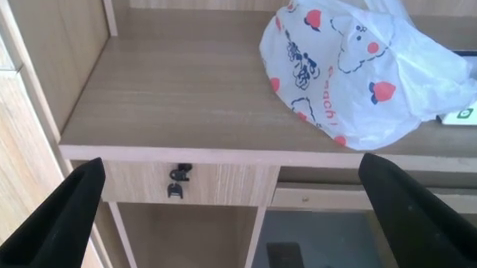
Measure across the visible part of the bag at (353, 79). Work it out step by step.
Physical span ~ 16.4 cm
Opposite edges: (313, 123), (409, 19)
Apparent span = sqrt((409 - 313)**2 + (123 - 19)**2) = 142 px
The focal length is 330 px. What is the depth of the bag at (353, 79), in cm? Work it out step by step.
Distance from the camera = focal length * physical span / apparent span = 330 * 16.4 / 142 = 38.1 cm
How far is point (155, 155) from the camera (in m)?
0.464
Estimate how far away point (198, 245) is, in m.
1.002
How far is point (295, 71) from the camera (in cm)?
48.2
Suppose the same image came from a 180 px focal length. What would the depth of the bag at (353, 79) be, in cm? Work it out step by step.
Distance from the camera = focal length * physical span / apparent span = 180 * 16.4 / 142 = 20.8 cm
